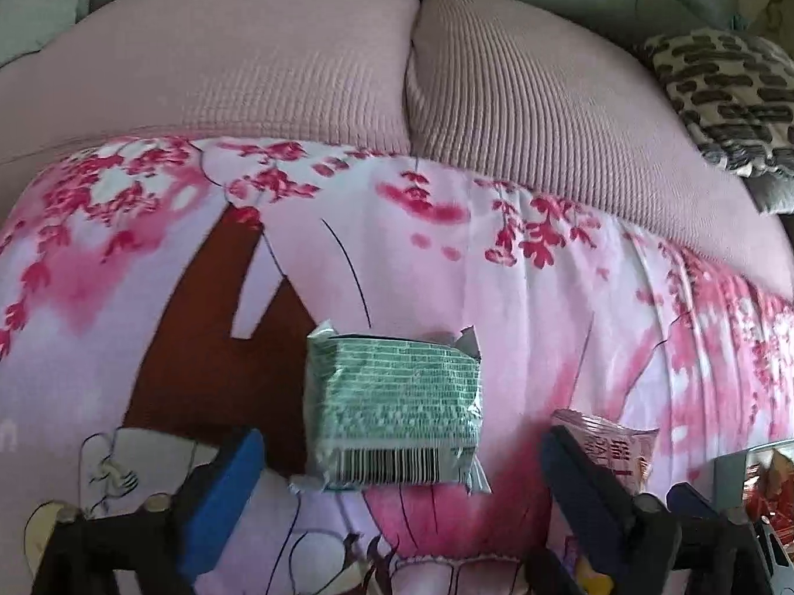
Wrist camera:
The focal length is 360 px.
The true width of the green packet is 6.2 cm.
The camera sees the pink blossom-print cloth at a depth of 17.5 cm.
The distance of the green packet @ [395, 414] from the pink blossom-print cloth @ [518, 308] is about 9.4 cm.
